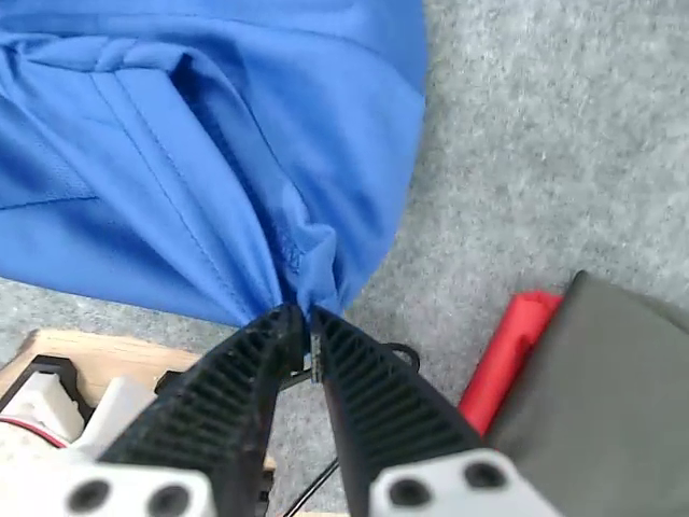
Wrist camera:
1. Tell me the distance from the camera to point x=582, y=349.
(1) 37.9 cm
(2) 13.6 cm
(3) 22.7 cm
3
2. Which lies at the greater depth: the folded dark grey shirt at x=602, y=409 or the blue shirt at x=194, y=151?
(1) the blue shirt
(2) the folded dark grey shirt
2
3. Point x=223, y=24: less than 20 cm from camera?
(1) Yes
(2) No
1
4. From the camera, how far is point x=472, y=397?
(1) 3.3 cm
(2) 6.4 cm
(3) 23.3 cm
(4) 12.2 cm
3
5. Which one is more in the foreground, point x=197, y=28 or point x=553, y=193?
(1) point x=197, y=28
(2) point x=553, y=193
1
6. Which is the closer of the two, point x=394, y=489 or point x=533, y=374?
(1) point x=394, y=489
(2) point x=533, y=374
1
